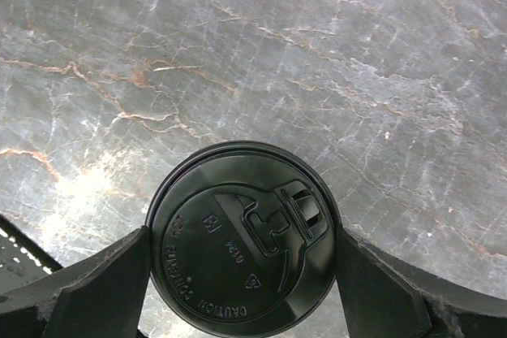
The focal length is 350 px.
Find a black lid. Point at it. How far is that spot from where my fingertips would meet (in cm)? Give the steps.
Where the fingertips would meet: at (241, 235), depth ~ 15.0 cm
Black lid: at (243, 218), depth ~ 14.4 cm
Forward = object depth - fingertip depth = 14.4 - 15.0 = -0.6 cm
Right of the fingertips ~ 0.1 cm
Down from the fingertips ~ -0.7 cm
Straight-line distance = sqrt(forward**2 + right**2 + down**2) = sqrt((-0.6)**2 + 0.1**2 + (-0.7)**2) = 0.9 cm
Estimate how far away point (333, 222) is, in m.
0.147
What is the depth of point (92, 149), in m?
0.244
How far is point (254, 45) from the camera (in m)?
0.245
